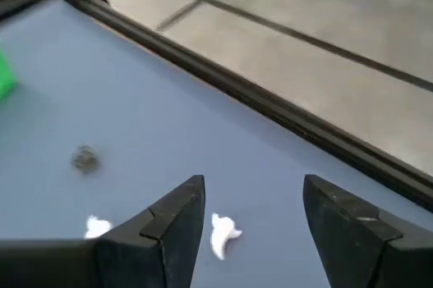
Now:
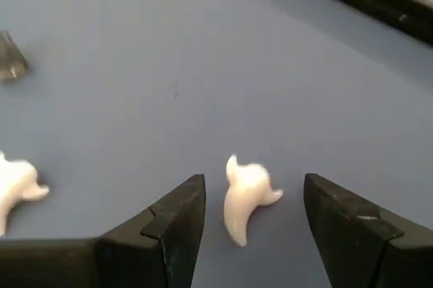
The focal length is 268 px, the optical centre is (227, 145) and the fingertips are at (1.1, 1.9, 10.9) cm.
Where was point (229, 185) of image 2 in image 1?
[213, 228]
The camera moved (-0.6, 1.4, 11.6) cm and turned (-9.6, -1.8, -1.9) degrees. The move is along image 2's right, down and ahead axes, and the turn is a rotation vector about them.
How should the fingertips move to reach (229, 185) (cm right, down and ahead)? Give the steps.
Same point in image 1: (213, 228)
Lens distortion: small
Without the rotation = (213, 228) rotated by (9.6, 1.8, 1.9) degrees = (220, 180)
Parallax in x = 220 − 229 = -9 px, too small to triangulate
Depth by eye ≈ 11.6 cm
Right of the camera = (x − centre x) × depth / focal length = (229 − 227) × 11.6 / 268 = 0.1 cm
Down from the camera = (y − centre y) × depth / focal length = (185 − 145) × 11.6 / 268 = 1.7 cm
From the fingertips = (right, down, depth) − fingertips = (0.1, 1.7, 11.6) − (1.1, 1.9, 10.9) = (-1.0, -0.2, 0.7) cm
If I closed now, would that point be between the fingertips? maybe
